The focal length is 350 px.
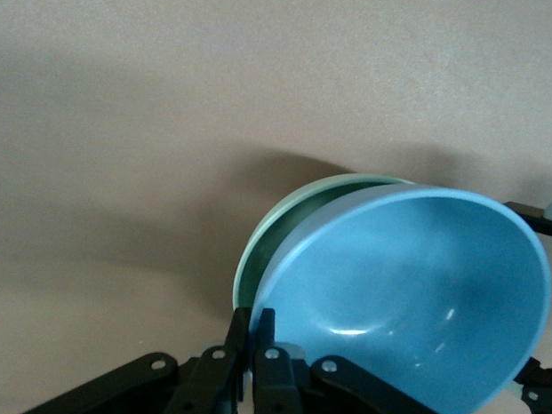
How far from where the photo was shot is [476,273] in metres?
0.172

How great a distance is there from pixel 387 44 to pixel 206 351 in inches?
7.21

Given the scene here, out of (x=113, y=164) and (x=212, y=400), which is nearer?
(x=212, y=400)

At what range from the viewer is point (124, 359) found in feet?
0.824

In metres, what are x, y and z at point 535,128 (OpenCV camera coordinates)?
(0.167, -0.051, 0.221)

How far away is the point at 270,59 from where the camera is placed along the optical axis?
19.2 centimetres

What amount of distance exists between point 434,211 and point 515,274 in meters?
0.046

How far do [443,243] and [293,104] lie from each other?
11.2cm

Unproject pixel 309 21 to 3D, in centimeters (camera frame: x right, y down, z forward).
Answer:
(1.8, -10.1, 18.7)

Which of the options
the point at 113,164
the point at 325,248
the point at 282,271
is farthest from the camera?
the point at 113,164

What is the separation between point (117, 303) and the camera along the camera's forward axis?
23.5cm

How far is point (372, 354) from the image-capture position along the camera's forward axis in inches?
7.55

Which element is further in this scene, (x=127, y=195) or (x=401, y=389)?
(x=127, y=195)

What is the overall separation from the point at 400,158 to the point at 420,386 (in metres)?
0.132

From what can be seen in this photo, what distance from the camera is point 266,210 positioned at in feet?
0.728

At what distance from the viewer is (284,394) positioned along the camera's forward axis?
89mm

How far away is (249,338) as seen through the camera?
0.141 meters

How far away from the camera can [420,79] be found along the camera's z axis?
203mm

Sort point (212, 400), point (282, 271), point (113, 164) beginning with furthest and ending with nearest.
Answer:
point (113, 164), point (282, 271), point (212, 400)

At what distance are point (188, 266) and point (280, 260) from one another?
4.59 inches

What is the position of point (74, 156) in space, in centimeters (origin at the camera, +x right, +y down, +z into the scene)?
(-11.7, -2.9, 19.9)

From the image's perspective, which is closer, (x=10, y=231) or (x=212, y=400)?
(x=212, y=400)

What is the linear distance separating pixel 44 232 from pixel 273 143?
0.500 ft
